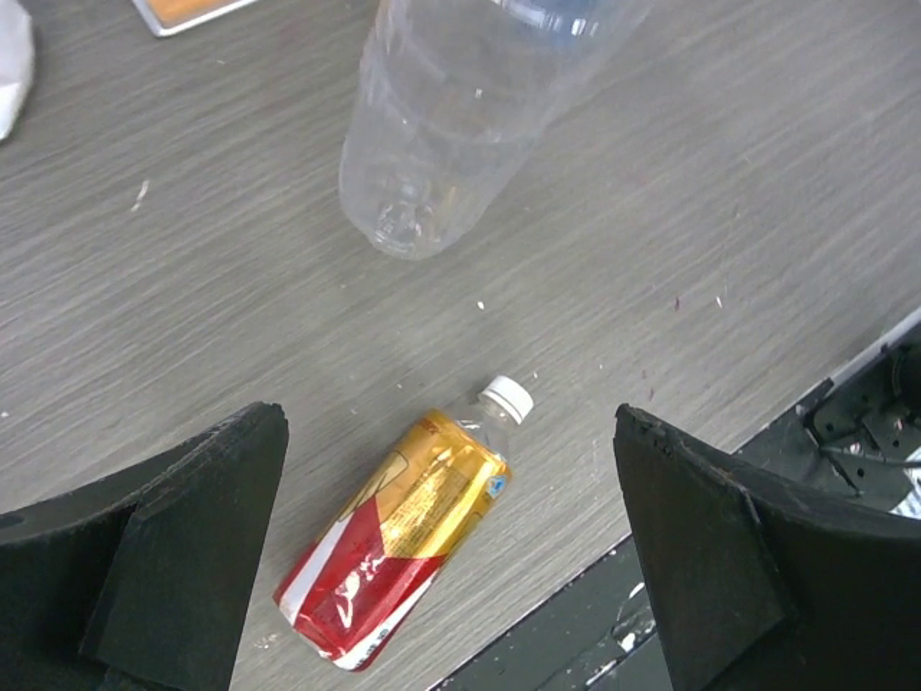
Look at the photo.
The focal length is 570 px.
(1) If this shot were printed on clear film and looked at from the back, would the bottle at (x=356, y=583) appear on the right or left of the white cap at (x=504, y=389)?
Solution: right
(2) If a tool sweeps the bottle at (x=356, y=583) leftward in the camera image, does the bottle at (x=356, y=583) get closer to the white cap at (x=504, y=389)?
Solution: no
(3) If the picture were flipped upside down, would the bottle at (x=356, y=583) be below the white cap at (x=504, y=389)?
Solution: no
